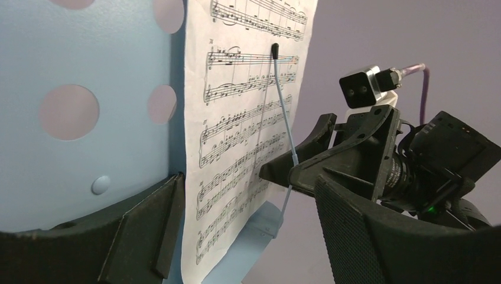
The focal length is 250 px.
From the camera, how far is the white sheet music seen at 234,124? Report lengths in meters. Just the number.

0.192

